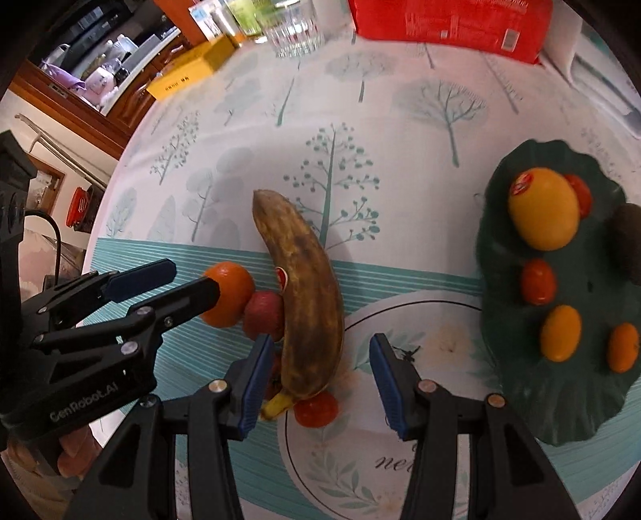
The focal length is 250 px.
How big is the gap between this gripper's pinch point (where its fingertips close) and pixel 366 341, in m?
0.04

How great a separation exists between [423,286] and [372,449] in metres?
0.12

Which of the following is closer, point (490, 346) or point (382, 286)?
point (490, 346)

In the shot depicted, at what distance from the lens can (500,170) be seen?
0.401ft

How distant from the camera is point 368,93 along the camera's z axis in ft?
0.63

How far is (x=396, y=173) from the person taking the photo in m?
0.17

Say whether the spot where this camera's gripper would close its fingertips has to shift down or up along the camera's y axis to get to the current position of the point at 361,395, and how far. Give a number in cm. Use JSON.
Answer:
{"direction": "down", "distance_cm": 4.3}

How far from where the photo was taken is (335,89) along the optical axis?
20.5 cm

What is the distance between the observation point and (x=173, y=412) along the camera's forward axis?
62mm

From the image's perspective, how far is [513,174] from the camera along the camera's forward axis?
11.9 centimetres

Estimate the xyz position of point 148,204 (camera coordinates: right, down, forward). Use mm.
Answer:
(-223, -91, 247)

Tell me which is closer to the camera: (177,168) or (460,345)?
(460,345)

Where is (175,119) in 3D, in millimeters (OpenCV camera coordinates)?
(-237, -252, 284)

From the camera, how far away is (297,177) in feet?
0.63

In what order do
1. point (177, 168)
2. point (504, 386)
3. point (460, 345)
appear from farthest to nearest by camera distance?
1. point (177, 168)
2. point (460, 345)
3. point (504, 386)

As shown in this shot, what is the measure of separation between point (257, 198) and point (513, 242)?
180 mm

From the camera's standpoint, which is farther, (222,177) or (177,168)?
(177,168)

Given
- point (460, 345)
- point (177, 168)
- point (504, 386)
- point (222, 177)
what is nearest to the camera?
point (504, 386)

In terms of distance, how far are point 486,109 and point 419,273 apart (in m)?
0.19

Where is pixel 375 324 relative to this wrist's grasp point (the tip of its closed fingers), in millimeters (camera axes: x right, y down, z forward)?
(34, -4, 24)

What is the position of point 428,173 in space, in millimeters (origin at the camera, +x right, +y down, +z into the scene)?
(81, -77, 163)

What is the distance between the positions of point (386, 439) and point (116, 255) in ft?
1.23

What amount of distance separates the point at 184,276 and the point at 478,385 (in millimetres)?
255

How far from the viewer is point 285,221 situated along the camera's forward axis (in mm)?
150

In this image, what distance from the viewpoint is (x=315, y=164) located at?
18.9cm

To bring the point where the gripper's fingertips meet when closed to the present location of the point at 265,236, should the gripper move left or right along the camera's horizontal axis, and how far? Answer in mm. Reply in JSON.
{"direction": "left", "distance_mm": 38}

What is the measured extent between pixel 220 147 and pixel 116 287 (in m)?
0.19
